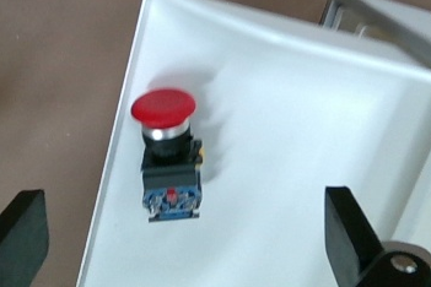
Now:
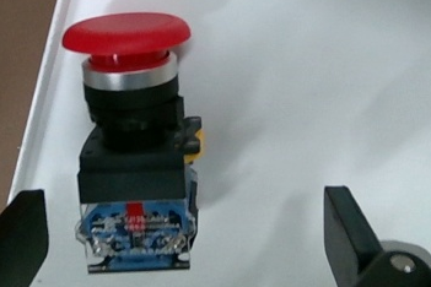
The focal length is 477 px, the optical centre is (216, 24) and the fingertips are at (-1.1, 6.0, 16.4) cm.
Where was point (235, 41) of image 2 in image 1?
[218, 98]
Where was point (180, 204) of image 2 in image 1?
[194, 187]
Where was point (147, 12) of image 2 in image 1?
[171, 90]
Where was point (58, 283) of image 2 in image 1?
[132, 227]
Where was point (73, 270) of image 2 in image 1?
[141, 220]
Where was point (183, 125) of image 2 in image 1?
[193, 147]
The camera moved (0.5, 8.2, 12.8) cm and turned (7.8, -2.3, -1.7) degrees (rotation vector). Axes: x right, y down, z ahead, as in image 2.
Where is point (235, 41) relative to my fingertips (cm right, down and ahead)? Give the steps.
In image 1: (218, 98)
Lens distortion: small
Corrected for the turn = (218, 98) rotated by (-7.8, 2.3, 1.7) degrees = (234, 167)
Disparity in y = 167 − 41 = 126 px
Pixels from centre = 167 − 24 = 143 px
Depth = (focal length × move down − pixels from centre × move ahead) ÷ disparity = (477 × 8.2 − 143 × 12.8) ÷ 126 = (3911.4 − 1830.4) ÷ 126 = 2081 ÷ 126 = 16.5 cm
Right of the camera = (x − centre x) × depth ÷ focal length = (235 − 216) × 16.5 ÷ 477 = 0.7 cm
Down from the camera = (y − centre y) × depth ÷ focal length = (41 − 24) × 16.5 ÷ 477 = 0.6 cm
From the fingertips = (right, down, depth) − fingertips = (0.7, 0.6, 16.5) − (-1.1, 6.0, 16.4) = (1.8, -5.4, 0.1) cm
Would closing now pinch that exact spot? no
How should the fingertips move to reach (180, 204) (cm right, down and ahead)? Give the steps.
In image 1: (194, 187)
Lens distortion: small
Corrected for the turn = (194, 187) rotated by (-7.8, 2.3, 1.7) degrees = (206, 263)
Disparity in y = 263 − 204 = 59 px
Pixels from centre = 263 − 24 = 239 px
Depth = (focal length × move down − pixels from centre × move ahead) ÷ disparity = (477 × 8.2 − 239 × 12.8) ÷ 59 = (3911.4 − 3059.2) ÷ 59 = 852.2 ÷ 59 = 14.4 cm
Right of the camera = (x − centre x) × depth ÷ focal length = (180 − 216) × 14.4 ÷ 477 = -1.1 cm
Down from the camera = (y − centre y) × depth ÷ focal length = (204 − 24) × 14.4 ÷ 477 = 5.4 cm
From the fingertips = (right, down, depth) − fingertips = (-1.1, 5.4, 14.4) − (-1.1, 6.0, 16.4) = (0.0, -0.6, -2.0) cm
Would closing now pinch that exact spot? yes
